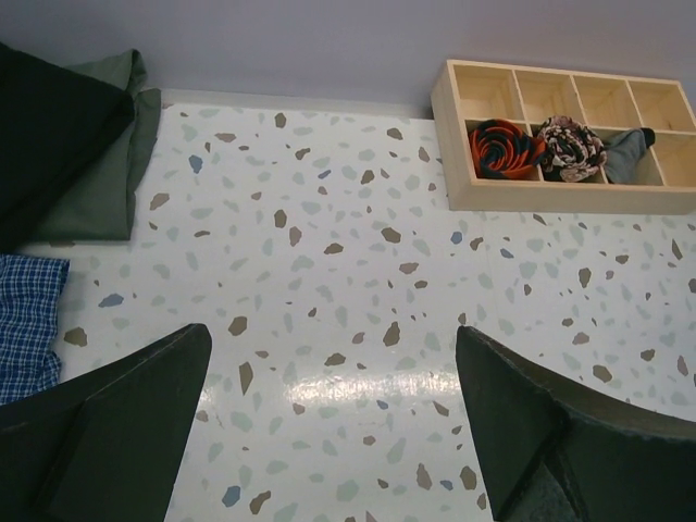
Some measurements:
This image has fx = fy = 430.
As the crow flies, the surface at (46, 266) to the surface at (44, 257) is 4.5 cm.
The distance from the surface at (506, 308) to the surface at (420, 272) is 9.5 cm.
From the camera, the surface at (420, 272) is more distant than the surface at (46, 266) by 9.4 cm.
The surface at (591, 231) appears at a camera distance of 48.1 cm.
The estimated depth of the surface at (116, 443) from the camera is 8.9 cm.
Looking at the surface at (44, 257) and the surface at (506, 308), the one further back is the surface at (506, 308).
